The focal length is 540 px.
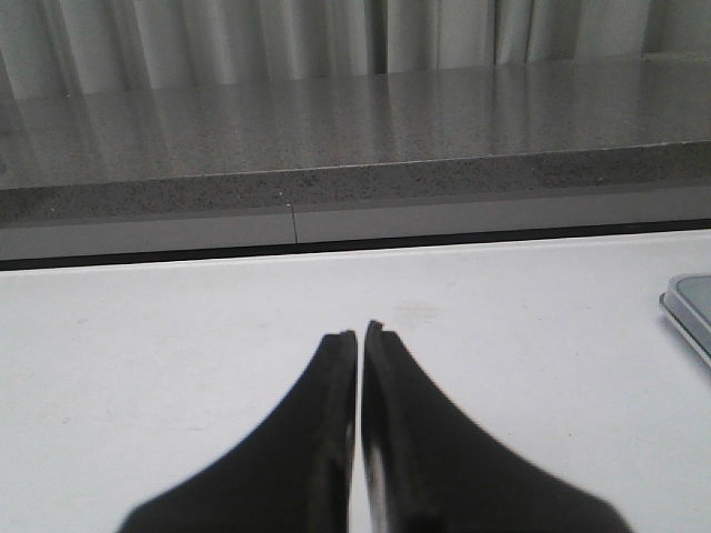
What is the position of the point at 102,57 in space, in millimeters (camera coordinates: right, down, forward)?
(-528, -385, 1145)

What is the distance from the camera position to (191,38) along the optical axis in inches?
45.06

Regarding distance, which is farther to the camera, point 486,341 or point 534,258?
point 534,258

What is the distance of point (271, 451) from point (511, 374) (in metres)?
0.34

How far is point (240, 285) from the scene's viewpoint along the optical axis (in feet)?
1.77

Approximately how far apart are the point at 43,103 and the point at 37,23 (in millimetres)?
174

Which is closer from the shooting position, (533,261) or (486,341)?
(486,341)

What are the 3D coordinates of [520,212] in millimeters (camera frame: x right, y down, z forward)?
(174, -31, 578)

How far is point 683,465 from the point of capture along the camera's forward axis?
307 millimetres

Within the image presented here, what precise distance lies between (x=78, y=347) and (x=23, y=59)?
915 mm

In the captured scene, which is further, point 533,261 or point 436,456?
point 533,261

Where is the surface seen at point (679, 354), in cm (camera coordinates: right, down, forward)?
(23.2, 8.1, 39.4)

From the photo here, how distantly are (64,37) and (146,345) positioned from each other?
93.3cm

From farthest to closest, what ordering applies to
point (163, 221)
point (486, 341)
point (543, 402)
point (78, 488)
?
point (163, 221)
point (486, 341)
point (543, 402)
point (78, 488)

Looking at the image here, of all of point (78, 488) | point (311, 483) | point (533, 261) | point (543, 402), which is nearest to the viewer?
point (311, 483)

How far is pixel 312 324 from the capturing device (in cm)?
46.8

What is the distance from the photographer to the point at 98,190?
0.57 m

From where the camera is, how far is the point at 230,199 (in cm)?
56.9

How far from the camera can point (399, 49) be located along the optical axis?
1.11 meters

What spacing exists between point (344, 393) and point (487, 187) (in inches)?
19.09

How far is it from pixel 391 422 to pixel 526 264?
0.47m

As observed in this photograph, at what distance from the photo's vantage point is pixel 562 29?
111.1cm

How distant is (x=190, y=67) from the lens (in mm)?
1171
